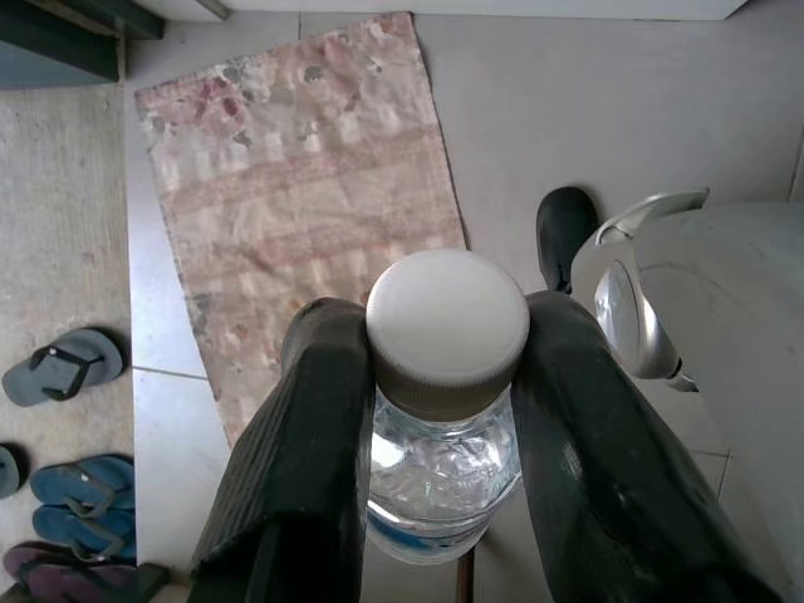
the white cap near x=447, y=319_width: 25 millimetres
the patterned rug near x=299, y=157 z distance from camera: 671 millimetres
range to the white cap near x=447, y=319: 81 millimetres
